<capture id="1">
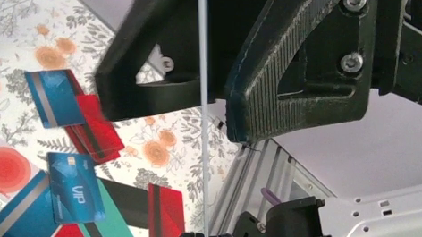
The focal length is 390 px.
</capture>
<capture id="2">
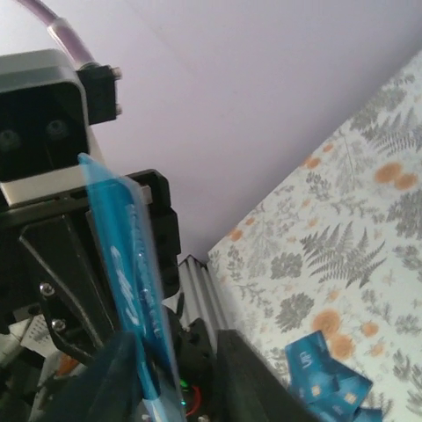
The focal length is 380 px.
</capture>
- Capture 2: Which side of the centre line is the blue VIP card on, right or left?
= right
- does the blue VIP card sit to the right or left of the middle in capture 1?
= left
